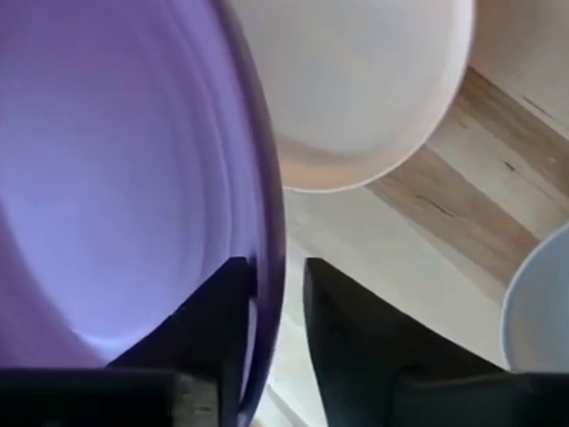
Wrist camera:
Prompt: Is the closest approach of the TCP's axis to the purple plate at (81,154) within 1.1in? Reply YES or NO.
Response: NO

Prompt: What distance is the purple plate from the camera at in inches? Roughly is fine.
Response: 6

